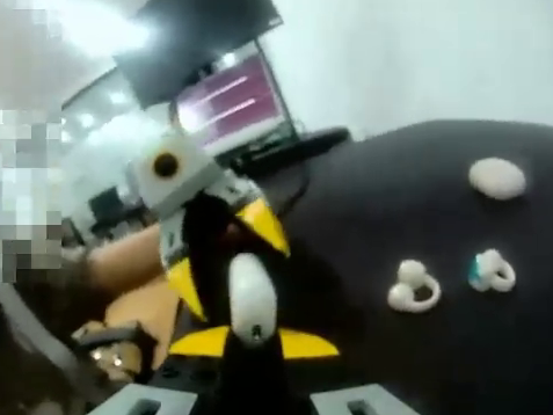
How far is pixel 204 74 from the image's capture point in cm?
71.0

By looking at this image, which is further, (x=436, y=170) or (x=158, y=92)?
(x=158, y=92)

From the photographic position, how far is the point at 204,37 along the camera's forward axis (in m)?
0.573

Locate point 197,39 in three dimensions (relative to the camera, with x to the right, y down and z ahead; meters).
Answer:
(-0.221, -0.507, 0.584)

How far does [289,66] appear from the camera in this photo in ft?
4.951

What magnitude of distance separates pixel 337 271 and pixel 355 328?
54 millimetres

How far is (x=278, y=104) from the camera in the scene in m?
0.631

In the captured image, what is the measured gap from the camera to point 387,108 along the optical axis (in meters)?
0.830

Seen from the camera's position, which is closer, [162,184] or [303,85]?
[162,184]

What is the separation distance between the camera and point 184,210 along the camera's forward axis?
0.213 meters

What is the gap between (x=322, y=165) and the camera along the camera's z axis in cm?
50.3

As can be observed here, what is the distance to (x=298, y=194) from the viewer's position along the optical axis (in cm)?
37.1

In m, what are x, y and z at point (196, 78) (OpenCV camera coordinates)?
(-0.257, -0.437, 0.711)

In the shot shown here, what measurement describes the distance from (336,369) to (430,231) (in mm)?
133

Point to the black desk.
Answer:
(532, 401)

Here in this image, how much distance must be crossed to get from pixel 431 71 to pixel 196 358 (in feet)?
2.630

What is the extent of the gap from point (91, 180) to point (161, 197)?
2897mm

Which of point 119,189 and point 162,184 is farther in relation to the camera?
point 119,189
